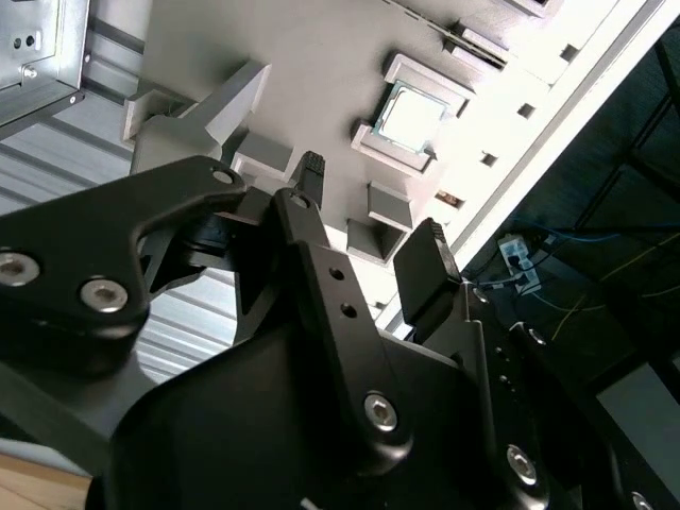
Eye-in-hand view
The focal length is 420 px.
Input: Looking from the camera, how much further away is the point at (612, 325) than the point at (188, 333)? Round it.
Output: ~1.05 meters
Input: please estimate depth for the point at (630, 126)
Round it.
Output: ~1.07 meters
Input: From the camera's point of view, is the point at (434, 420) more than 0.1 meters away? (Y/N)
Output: N
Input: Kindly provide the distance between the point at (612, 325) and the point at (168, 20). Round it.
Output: ~1.67 meters
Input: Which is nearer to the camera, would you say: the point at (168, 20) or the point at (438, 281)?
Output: The point at (438, 281)
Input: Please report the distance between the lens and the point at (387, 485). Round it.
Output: ~0.06 meters
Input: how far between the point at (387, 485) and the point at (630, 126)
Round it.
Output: ~1.31 meters
